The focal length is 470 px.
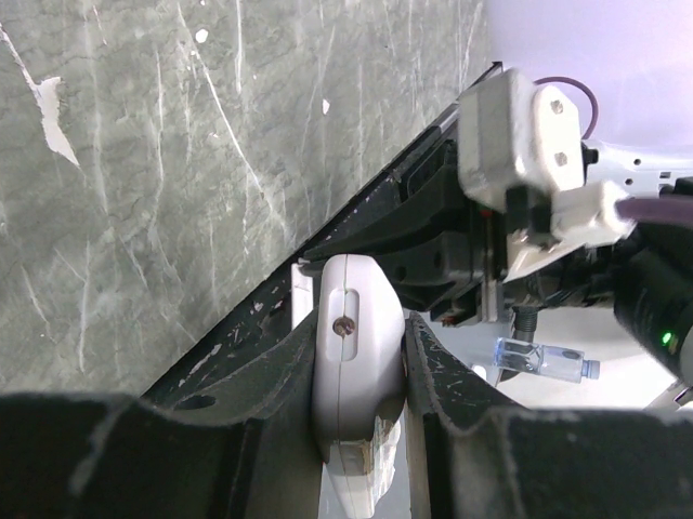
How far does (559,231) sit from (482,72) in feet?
1.82

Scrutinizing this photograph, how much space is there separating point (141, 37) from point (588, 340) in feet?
3.42

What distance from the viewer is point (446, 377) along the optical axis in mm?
89

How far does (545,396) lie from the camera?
3.391 feet

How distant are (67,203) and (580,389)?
43.01 inches

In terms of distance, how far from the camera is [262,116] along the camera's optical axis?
0.896ft

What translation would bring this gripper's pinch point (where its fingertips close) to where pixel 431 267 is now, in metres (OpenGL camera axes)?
(0.031, 0.015, -0.061)

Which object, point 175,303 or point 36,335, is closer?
point 36,335

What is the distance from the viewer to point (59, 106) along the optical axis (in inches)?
7.19

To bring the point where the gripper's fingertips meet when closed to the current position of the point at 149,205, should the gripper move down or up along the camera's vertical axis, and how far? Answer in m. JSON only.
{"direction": "up", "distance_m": 0.042}

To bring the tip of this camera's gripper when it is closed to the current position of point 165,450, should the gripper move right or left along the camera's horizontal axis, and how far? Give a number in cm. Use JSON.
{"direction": "left", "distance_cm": 2.5}

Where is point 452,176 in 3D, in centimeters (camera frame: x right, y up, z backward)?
(4.8, 3.7, -20.8)

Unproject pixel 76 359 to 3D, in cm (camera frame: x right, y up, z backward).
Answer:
(-10.9, -4.1, -19.8)

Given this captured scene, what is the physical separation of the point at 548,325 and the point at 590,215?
3.175ft

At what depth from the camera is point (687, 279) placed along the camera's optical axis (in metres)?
0.17

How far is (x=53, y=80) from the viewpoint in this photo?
180 mm

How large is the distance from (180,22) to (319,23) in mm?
114

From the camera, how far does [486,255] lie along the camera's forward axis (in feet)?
0.66

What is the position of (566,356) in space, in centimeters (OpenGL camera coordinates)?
(39.3, -17.3, -79.7)

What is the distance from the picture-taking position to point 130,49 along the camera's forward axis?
8.01 inches

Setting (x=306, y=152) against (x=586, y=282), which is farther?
(x=306, y=152)

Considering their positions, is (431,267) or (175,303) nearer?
(431,267)

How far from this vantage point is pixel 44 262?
0.605 feet

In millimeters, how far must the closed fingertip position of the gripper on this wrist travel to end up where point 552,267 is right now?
119

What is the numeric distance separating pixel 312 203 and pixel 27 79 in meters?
0.17

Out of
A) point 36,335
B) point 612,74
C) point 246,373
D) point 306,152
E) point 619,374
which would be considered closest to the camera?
point 246,373

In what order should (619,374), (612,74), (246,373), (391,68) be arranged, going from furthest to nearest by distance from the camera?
(619,374) → (612,74) → (391,68) → (246,373)
